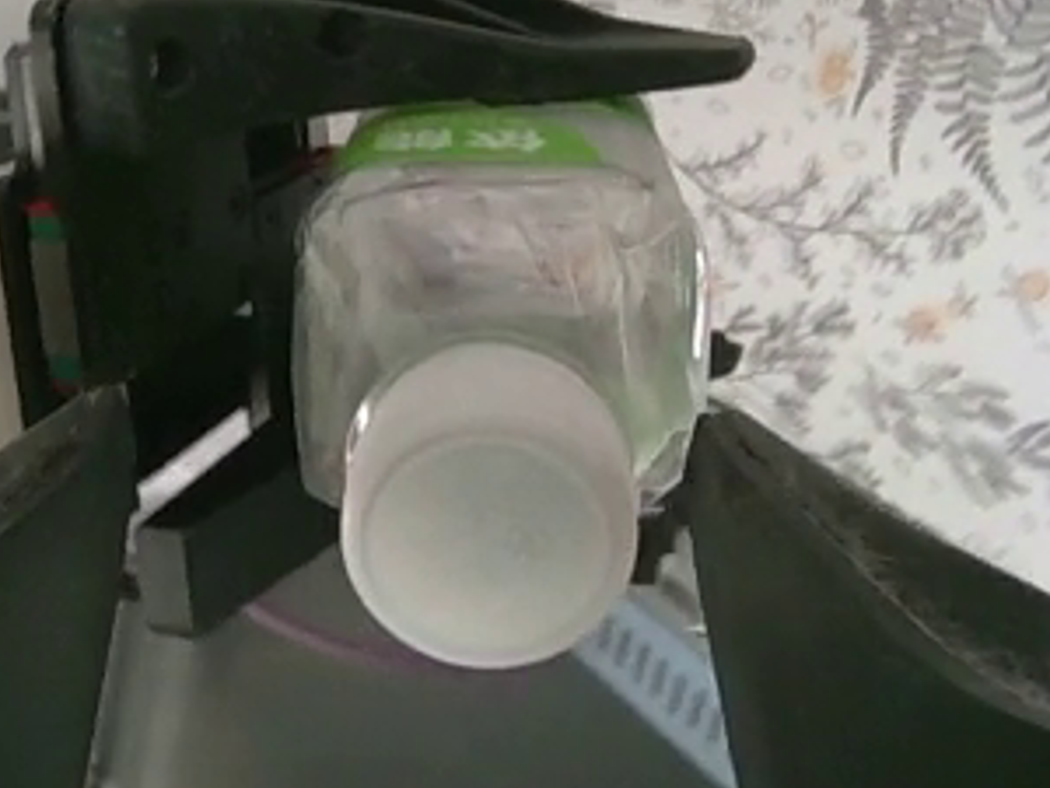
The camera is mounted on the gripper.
The whitish cap: how wide? A rough figure will do. The whitish cap: about 30 mm.
What is the depth value of the whitish cap? A rough figure will do. That's 141 mm.
